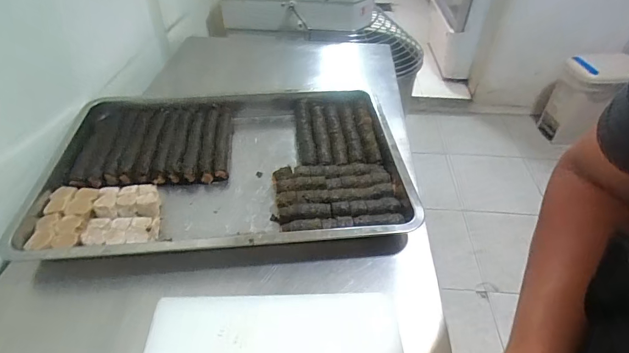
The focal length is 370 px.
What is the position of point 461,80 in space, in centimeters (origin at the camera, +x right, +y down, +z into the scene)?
(89.0, -58.4, 225.3)

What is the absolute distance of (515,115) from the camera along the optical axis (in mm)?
2095

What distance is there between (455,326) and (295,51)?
1.037m

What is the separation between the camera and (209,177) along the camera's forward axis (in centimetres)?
63.9

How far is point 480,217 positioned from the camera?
5.220 ft

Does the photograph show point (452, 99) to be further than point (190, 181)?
Yes

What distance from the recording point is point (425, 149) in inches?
83.41

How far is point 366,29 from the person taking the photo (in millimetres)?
1476

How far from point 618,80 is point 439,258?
130.9cm

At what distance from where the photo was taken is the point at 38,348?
47.7cm

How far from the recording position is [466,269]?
4.786 ft

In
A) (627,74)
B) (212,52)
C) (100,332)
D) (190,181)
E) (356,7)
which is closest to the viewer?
(100,332)

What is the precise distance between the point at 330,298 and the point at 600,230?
0.300m

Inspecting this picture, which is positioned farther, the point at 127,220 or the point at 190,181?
the point at 190,181

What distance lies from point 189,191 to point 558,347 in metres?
0.549

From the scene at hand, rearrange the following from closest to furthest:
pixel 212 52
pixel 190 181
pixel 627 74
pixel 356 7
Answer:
pixel 190 181, pixel 212 52, pixel 356 7, pixel 627 74

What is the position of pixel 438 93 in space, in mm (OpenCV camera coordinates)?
(734, -491, 2194)

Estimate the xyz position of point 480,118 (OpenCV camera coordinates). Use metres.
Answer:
(0.955, -0.335, 2.140)

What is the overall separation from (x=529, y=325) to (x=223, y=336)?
32.6 cm

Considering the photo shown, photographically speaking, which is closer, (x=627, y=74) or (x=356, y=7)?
(x=356, y=7)

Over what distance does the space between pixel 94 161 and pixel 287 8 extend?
83.6 centimetres

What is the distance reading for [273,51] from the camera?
41.84 inches

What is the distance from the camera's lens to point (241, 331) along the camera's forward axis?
45.1 centimetres
